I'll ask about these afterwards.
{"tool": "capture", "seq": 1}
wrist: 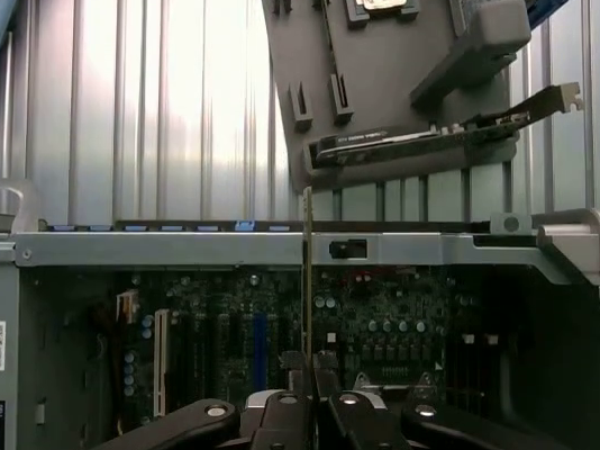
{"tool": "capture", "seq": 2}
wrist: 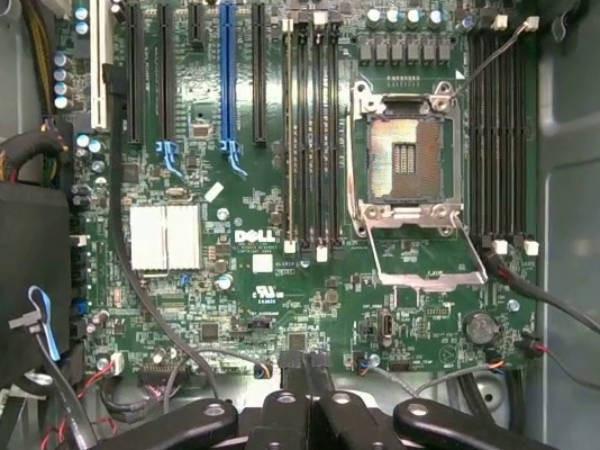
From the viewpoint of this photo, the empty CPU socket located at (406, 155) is 297 millimetres away.
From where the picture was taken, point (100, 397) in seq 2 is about 287 millimetres away.
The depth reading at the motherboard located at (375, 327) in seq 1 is 373 millimetres.
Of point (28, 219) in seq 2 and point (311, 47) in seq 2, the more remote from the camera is point (311, 47) in seq 2.
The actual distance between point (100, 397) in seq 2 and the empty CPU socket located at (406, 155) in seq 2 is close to 260 millimetres.
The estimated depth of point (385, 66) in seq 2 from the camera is 296 millimetres.
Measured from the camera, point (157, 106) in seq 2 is 289 millimetres away.
